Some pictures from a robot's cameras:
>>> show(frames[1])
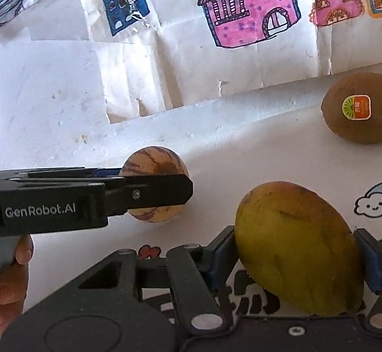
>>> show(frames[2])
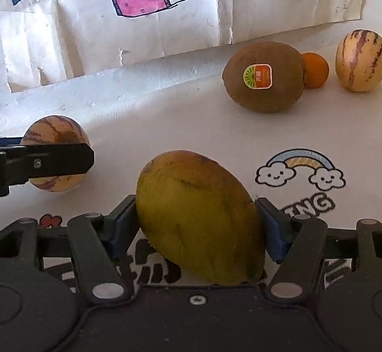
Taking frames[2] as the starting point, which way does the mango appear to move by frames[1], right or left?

right

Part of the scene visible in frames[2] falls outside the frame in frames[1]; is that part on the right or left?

right

